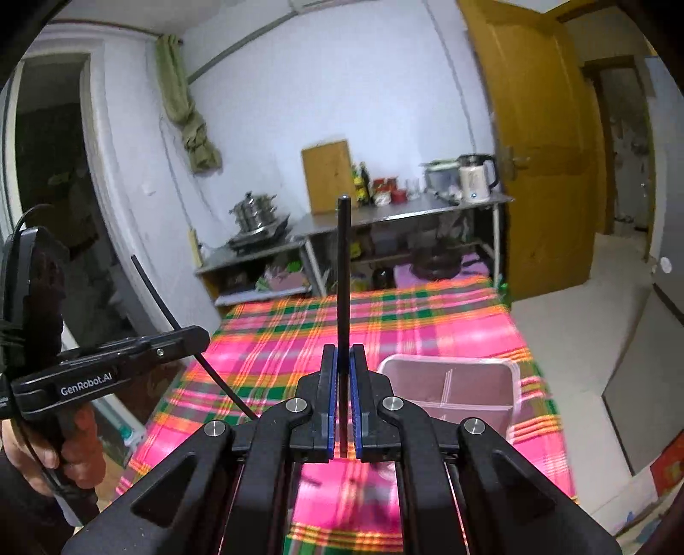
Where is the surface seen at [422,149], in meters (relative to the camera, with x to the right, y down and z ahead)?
(0.508, -0.849, 1.413)

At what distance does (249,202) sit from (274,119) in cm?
60.8

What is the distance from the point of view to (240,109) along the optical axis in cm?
137.7

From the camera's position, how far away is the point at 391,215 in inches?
48.35

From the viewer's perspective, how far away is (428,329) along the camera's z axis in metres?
0.50

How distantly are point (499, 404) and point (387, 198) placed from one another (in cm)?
139.3

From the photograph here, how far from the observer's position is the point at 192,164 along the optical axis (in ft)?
4.74

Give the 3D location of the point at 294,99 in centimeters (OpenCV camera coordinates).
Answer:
(-28.8, -118.6, 134.0)

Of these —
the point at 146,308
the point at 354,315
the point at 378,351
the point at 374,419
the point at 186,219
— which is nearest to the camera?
the point at 374,419

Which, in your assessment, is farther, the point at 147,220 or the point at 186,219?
the point at 186,219

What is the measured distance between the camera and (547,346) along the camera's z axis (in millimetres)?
1084

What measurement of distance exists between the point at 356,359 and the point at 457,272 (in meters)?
1.38

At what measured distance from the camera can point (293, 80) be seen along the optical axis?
4.183 feet

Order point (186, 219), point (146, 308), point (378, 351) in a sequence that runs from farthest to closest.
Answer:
1. point (186, 219)
2. point (146, 308)
3. point (378, 351)

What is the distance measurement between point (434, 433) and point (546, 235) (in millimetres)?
1718

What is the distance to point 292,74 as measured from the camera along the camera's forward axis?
1251mm

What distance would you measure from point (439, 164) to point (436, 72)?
666mm

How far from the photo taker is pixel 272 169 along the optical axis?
1579 mm

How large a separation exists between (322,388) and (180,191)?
1.69 metres

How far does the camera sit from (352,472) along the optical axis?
28.7 cm

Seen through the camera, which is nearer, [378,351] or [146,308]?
[378,351]

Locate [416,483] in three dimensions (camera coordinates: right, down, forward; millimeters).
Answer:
(18, 47, 48)
